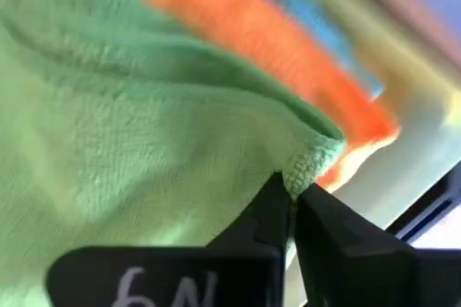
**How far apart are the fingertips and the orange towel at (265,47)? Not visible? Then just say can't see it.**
Approx. 6.2 cm.

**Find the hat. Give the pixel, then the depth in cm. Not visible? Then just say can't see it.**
can't see it

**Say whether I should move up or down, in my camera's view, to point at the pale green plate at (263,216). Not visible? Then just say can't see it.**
can't see it

